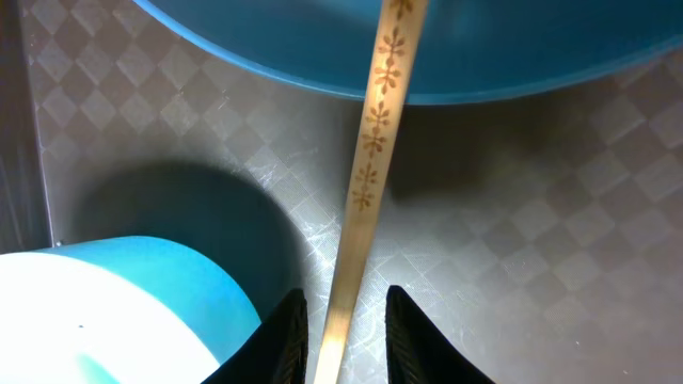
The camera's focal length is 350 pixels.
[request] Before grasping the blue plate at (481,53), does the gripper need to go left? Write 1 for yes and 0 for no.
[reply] 0
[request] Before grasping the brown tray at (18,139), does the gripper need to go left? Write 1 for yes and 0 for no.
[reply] 1
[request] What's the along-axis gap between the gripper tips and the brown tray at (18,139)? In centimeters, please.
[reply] 6.4 centimeters
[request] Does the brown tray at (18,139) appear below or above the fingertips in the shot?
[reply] above
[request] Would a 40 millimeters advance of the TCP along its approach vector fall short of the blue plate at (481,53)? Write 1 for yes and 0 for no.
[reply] 0
